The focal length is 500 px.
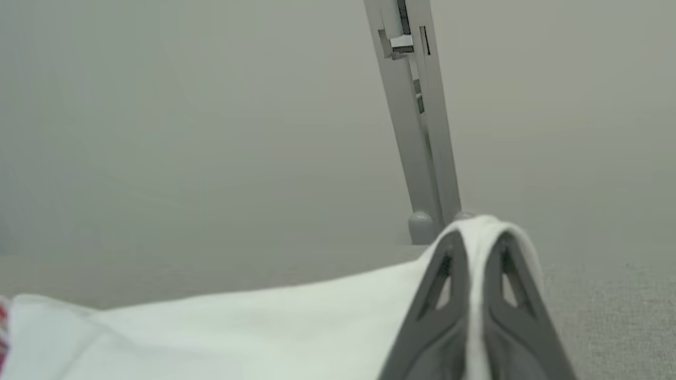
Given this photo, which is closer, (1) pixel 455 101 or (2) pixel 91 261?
(2) pixel 91 261

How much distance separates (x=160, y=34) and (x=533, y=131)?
53.1 centimetres

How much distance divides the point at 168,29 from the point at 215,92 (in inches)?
3.92

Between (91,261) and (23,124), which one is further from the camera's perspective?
(23,124)

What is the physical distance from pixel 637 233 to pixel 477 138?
0.253 meters

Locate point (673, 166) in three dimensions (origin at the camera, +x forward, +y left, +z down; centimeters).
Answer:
(54.3, -41.3, -3.0)

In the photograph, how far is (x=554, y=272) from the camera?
0.340 meters

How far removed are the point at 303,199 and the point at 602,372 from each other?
59.7 cm

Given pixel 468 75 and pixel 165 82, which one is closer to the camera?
pixel 468 75

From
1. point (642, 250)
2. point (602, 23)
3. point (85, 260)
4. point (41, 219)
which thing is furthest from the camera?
point (41, 219)

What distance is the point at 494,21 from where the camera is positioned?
0.561m

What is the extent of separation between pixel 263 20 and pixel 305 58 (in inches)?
2.77

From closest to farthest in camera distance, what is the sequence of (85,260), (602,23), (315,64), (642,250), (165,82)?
1. (642,250)
2. (602,23)
3. (85,260)
4. (315,64)
5. (165,82)

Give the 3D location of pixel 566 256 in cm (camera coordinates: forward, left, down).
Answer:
(35.7, -17.6, 5.2)

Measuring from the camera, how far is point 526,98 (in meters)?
0.586

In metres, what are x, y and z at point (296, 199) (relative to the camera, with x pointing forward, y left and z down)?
(0.812, 0.059, 0.015)

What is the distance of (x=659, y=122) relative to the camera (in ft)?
1.731

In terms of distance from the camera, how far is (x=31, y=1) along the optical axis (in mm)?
832

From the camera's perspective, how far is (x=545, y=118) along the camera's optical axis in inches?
23.07

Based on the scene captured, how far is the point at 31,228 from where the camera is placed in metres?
1.115

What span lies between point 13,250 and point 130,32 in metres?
0.639

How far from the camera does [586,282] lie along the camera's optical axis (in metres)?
0.319

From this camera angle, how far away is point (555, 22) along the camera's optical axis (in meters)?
0.532
